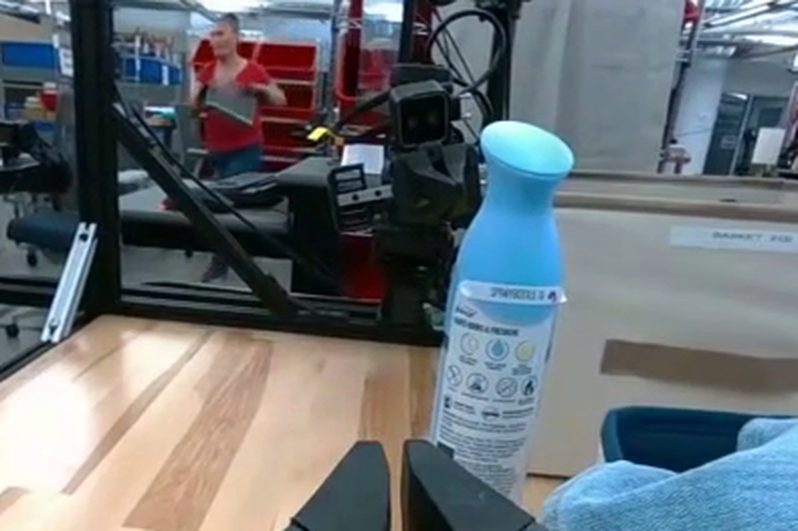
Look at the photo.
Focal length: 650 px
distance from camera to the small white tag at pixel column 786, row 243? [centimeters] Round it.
41
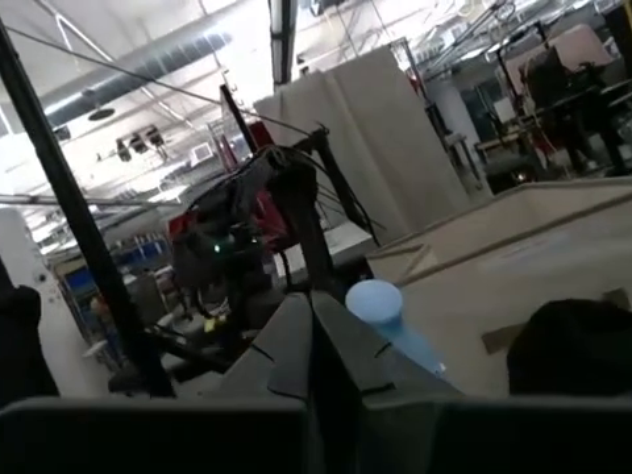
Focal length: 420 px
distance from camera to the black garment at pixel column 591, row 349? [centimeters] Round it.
34
